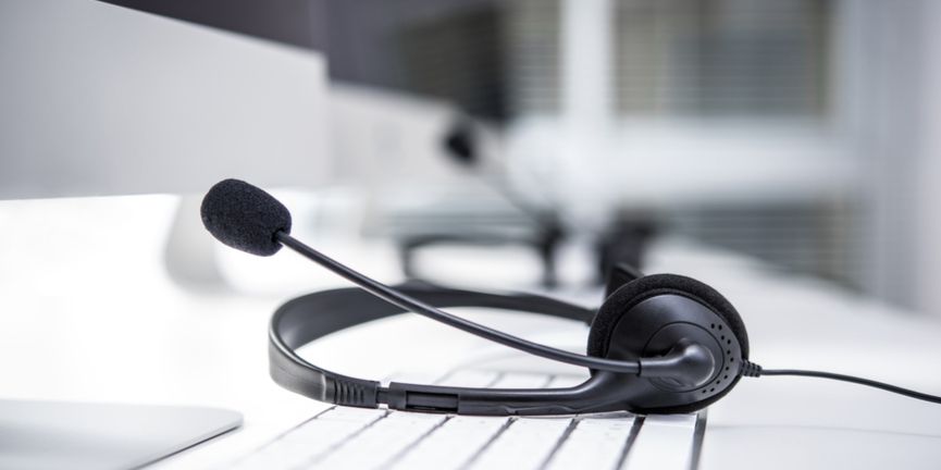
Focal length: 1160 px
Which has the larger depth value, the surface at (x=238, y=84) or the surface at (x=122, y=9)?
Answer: The surface at (x=238, y=84)
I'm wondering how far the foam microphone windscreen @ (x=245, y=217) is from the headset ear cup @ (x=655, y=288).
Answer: 149 mm
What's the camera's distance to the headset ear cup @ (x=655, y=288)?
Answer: 418 mm
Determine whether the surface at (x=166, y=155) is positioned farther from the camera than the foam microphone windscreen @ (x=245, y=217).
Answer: Yes
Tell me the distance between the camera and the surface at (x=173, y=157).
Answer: 490 mm
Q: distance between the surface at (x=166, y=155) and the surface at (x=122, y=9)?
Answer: 63 mm
